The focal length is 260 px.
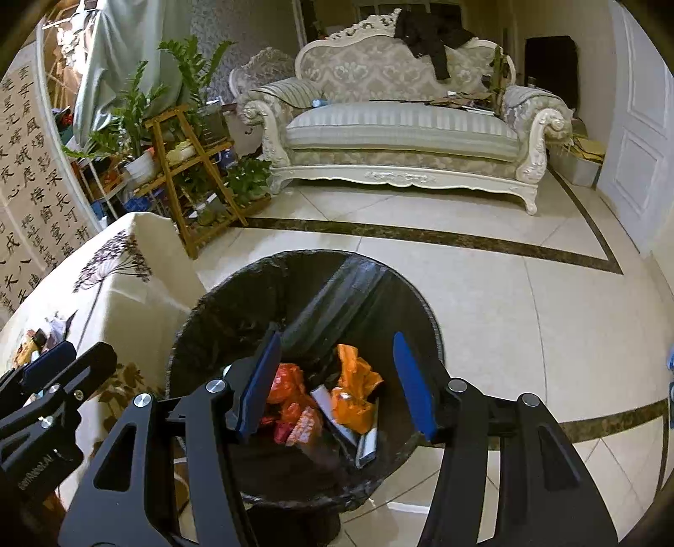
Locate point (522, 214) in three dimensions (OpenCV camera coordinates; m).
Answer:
(1.027, -0.319, 1.153)

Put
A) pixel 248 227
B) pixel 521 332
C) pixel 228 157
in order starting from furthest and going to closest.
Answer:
pixel 228 157 > pixel 248 227 > pixel 521 332

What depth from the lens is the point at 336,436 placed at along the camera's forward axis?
0.217m

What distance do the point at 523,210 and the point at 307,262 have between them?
1.444 metres

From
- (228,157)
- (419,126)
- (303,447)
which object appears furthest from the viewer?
(228,157)

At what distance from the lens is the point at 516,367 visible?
0.636m

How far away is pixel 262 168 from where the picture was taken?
1306 mm

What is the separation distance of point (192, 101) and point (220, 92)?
1.753 m

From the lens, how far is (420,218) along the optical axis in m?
1.224

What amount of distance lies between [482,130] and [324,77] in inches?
47.37

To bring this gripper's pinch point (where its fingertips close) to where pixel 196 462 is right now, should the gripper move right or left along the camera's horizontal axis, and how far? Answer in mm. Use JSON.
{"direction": "left", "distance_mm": 34}

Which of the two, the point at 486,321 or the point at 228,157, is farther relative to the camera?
the point at 228,157

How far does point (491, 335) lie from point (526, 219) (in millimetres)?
814

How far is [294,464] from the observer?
0.620 feet

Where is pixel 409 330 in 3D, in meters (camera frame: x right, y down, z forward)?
(0.066, 0.054, 0.231)

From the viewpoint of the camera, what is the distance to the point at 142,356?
0.198m

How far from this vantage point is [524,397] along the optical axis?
6.2 centimetres

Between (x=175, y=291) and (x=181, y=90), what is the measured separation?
4.944ft

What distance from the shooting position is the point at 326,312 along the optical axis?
0.278m

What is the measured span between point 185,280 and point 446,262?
3.056 feet

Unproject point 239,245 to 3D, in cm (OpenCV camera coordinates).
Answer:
(-50.4, -13.2, 126.0)

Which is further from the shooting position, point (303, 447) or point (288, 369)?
point (288, 369)

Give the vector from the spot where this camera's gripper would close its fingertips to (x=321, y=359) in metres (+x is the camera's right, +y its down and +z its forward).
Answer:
(-0.019, 0.060, 0.145)

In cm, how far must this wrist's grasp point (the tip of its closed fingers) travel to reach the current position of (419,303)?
11.9

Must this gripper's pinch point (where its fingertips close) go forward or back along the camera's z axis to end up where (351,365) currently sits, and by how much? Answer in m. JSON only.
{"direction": "forward", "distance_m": 0.109}

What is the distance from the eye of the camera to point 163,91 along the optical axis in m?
0.824

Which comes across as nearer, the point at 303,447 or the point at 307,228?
the point at 303,447
